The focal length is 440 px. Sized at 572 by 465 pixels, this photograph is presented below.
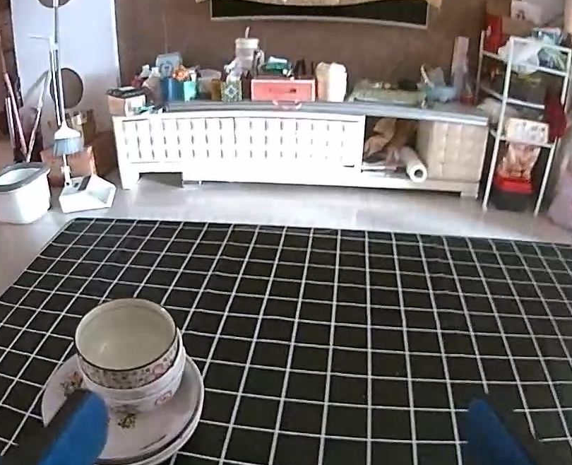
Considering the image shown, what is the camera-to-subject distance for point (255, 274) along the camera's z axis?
27.66 inches

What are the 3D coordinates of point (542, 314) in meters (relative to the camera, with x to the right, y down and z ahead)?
(0.421, 0.127, 0.609)

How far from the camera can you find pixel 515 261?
74.5 cm

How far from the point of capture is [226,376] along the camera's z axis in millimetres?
512

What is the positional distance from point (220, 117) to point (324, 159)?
1.674ft

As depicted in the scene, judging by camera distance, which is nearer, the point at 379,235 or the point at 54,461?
the point at 54,461

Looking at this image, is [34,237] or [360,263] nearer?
[360,263]

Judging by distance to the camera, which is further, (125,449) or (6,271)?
(6,271)

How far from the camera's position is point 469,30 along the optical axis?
1.904m

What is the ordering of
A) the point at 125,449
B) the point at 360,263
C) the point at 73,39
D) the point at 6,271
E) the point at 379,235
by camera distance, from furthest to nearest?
1. the point at 73,39
2. the point at 6,271
3. the point at 379,235
4. the point at 360,263
5. the point at 125,449

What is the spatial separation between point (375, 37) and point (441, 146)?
2.112 feet

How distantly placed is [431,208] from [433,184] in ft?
0.482

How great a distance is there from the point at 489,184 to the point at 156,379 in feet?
6.294

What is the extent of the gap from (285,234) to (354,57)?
1560 mm

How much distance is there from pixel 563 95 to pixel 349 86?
103.7cm

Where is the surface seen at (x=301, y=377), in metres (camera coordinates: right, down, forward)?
(0.020, 0.178, 0.513)

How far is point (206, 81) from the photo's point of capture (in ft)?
6.242

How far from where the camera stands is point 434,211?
1.904m

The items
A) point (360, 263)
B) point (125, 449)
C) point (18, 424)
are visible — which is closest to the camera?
point (125, 449)

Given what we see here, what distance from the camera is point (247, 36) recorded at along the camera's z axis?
6.662ft

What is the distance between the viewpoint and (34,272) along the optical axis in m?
0.699

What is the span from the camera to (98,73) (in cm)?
216.5

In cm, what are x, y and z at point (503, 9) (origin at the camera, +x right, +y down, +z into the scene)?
(110.8, -117.4, 181.5)
